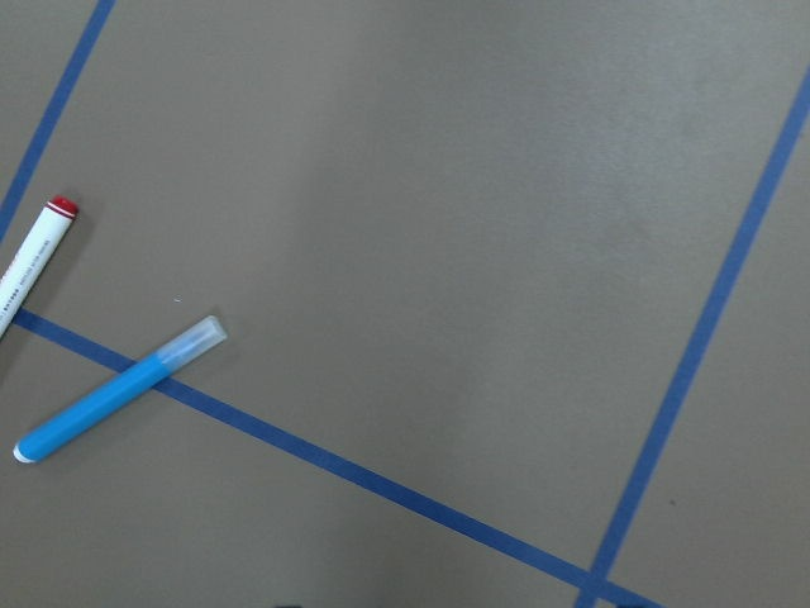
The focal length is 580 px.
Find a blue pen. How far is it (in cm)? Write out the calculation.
Location: (206, 335)
Edges: (16, 458), (219, 325)
Size in the image = sqrt((219 - 16)^2 + (458 - 325)^2) = 243 px
Real size ≈ 13.4 cm
Depth = focal length * real size / size in the image = 580 * 13.4 / 243 = 32.0 cm
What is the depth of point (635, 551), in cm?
31.0
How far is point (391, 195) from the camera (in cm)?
33.5
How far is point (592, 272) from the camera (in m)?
0.324
